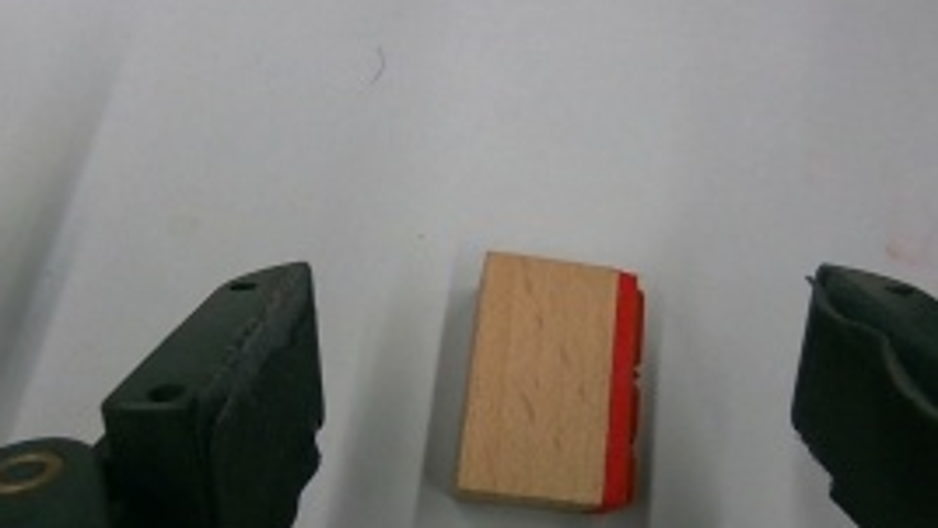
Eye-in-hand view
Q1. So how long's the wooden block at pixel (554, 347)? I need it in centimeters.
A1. 3.6

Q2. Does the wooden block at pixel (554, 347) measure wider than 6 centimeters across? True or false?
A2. False.

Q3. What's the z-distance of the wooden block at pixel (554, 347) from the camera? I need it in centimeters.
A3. 11.0

